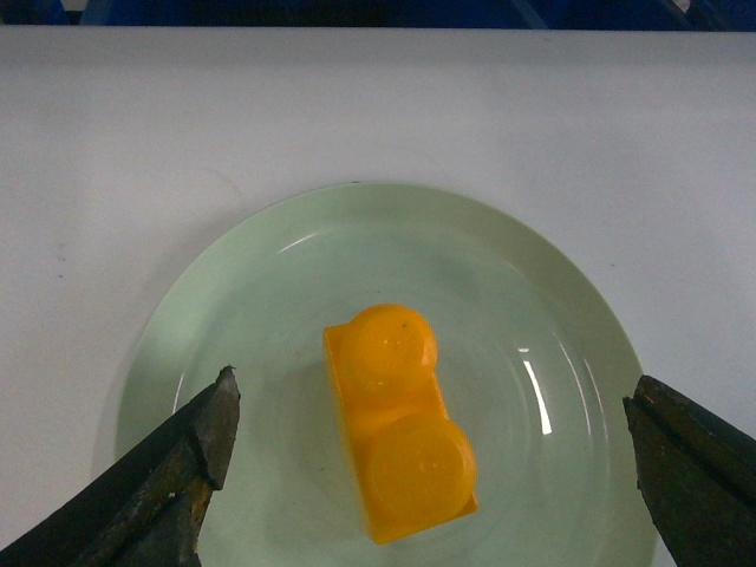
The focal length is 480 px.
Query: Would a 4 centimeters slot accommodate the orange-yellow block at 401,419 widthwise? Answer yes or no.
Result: Yes
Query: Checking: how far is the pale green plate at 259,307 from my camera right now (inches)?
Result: 7 inches
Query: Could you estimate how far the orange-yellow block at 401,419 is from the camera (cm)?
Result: 13 centimeters
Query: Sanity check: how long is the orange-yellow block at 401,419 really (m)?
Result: 0.06 meters
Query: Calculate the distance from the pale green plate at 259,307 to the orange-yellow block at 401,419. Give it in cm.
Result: 8 centimeters
